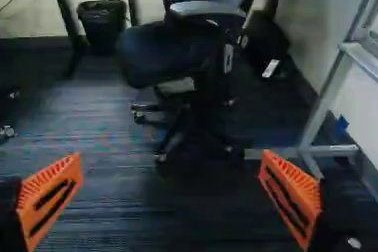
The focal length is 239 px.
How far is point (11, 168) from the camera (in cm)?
120.1
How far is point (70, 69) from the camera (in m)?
1.87
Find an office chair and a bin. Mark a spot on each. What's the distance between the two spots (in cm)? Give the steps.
Office chair: pixel (185, 44), depth: about 102.3 cm
Bin: pixel (102, 26), depth: about 187.2 cm
Gap across the image: about 69.0 cm
Depth gap = 187.2 - 102.3 = 84.9 cm
Straight-line distance = sqrt(gap across the image^2 + depth gap^2) = sqrt(69.0^2 + 84.9^2) = 109.4 cm
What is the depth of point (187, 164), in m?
1.18
